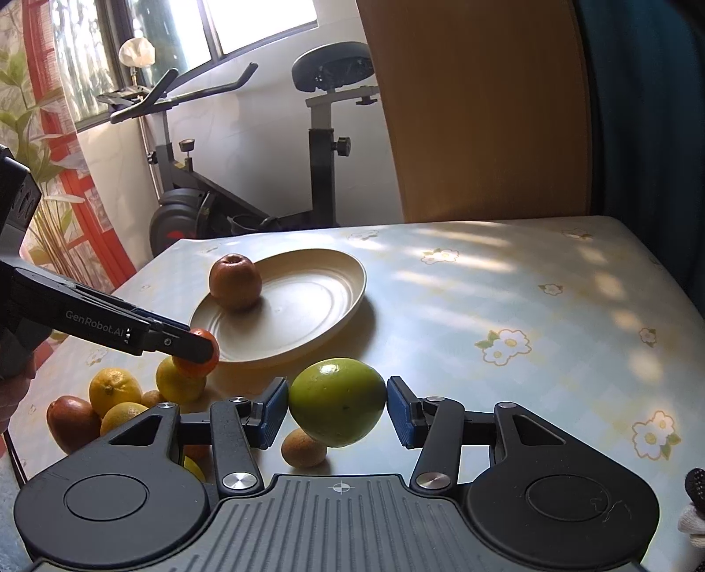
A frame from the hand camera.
Q1. From the camera, how far is the spot at (234, 38)? Answer in inches. Reply in plain English.
A1. Looks like 38 inches.

Q2. closer to camera: the spot at (387, 183) or the spot at (325, 369)? Reply in plain English.
A2. That would be the spot at (325, 369).

Q3. How far back from the lens is the spot at (598, 419)? Answer in inches. Reply in plain English.
A3. 6 inches, roughly.

Q4. what depth is the spot at (108, 96) at
Answer in inches. Reply in plain English.
A4. Depth: 30 inches.

Q5. Distance of the spot at (317, 81) from the lens? Answer in inches. Reply in plain English.
A5. Somewhere near 25 inches.

Q6. How far from the camera would you say the spot at (371, 344) is? Answer in inches. Reply in plain English.
A6. 11 inches from the camera.

